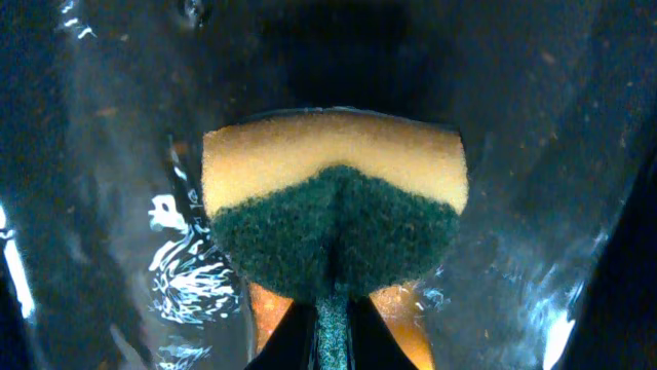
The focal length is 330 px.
1. From where the camera stands, is the surface at (152, 287) or the surface at (6, 111) closer? Reply in plain English.
Going with the surface at (6, 111).
2. Tell me how far it is between the surface at (72, 187) and the surface at (186, 132). Reply in plain English.
I get 3.7 cm.
3. Is the surface at (51, 171) nearer than 20 cm to the camera or not? Answer yes or no.
yes
4. the depth at the surface at (119, 326)? Reply in plain English.
Maybe 10.9 cm.
5. How much distance separates the camera from the surface at (186, 132)? Reply in plain English.
The surface at (186, 132) sits about 8.5 cm away.
6. depth of the surface at (72, 187)
Reply in plain English.
9.0 cm, roughly.
7. What depth would a depth sensor at the camera report for the surface at (115, 296)? Reply in plain English.
Somewhere near 10.4 cm.
